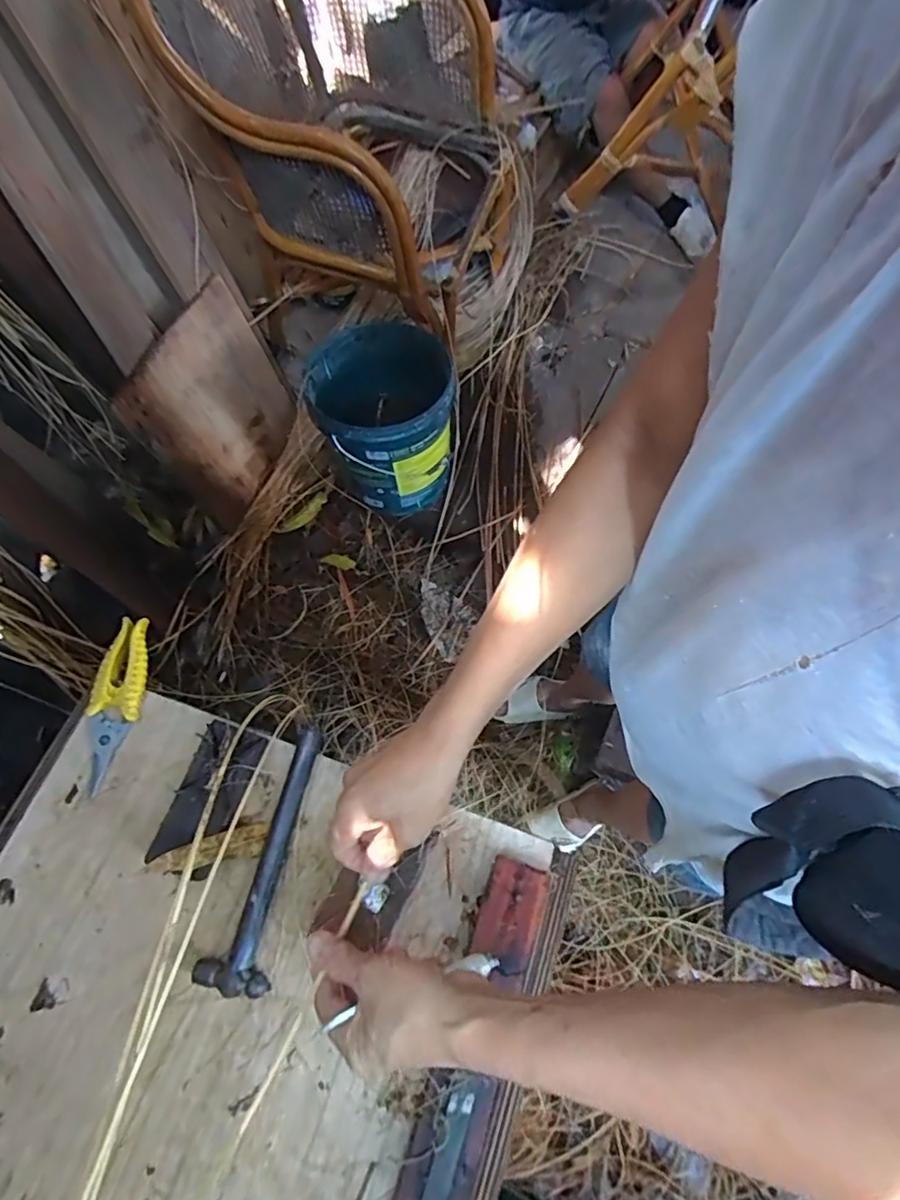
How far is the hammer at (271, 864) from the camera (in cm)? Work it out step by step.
Edges: (321, 733), (206, 988)
Physical span across the view ≈ 24.6 cm
Span in the image = √((321 − 206)² + (988 − 733)²) = 280 px
Focal length ≈ 570 px
Depth = focal length × physical span / span in the image = 570 × 24.6 / 280 = 50.1 cm
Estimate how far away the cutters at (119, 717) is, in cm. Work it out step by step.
Edges: (143, 618), (90, 796)
Physical span across the view ≈ 18.0 cm
Span in the image = √((143 − 90)² + (796 − 618)²) = 186 px
Depth = focal length × physical span / span in the image = 570 × 18.0 / 186 = 55.2 cm
